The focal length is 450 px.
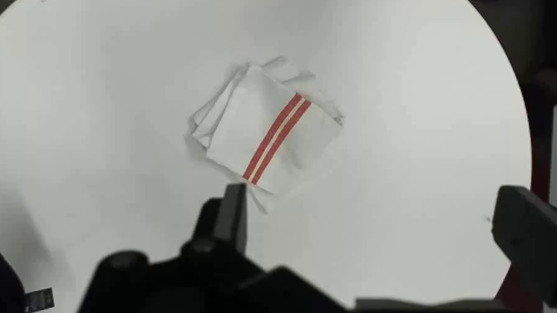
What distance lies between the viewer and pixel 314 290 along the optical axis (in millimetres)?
93

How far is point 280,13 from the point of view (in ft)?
1.838

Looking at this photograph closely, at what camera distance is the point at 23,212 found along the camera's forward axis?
1.919ft

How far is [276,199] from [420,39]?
29.9 cm

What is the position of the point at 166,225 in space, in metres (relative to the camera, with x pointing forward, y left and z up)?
(0.629, 0.154, -0.096)

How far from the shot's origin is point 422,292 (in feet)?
2.524

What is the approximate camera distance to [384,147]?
66.0cm

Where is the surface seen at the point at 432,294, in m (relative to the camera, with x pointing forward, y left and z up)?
(0.775, -0.263, -0.237)

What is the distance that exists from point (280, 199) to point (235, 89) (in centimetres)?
17.5

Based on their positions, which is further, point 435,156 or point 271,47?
point 435,156

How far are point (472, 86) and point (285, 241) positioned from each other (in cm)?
35.5

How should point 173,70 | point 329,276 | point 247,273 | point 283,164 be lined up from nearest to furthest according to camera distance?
point 247,273
point 173,70
point 283,164
point 329,276

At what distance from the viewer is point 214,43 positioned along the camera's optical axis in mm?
556

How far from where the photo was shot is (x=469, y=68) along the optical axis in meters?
0.639

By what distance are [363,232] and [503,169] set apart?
24.3cm

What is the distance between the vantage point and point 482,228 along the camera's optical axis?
74.5 centimetres

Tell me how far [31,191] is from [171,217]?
0.176 m

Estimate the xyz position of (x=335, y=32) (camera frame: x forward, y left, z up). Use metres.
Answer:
(0.583, -0.074, 0.161)

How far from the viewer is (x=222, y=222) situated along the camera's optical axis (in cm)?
13.0

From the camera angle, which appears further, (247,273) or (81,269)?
(81,269)

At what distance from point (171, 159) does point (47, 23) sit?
0.703 feet

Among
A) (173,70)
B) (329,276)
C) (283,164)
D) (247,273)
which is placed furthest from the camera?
(329,276)

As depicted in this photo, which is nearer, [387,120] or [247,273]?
[247,273]
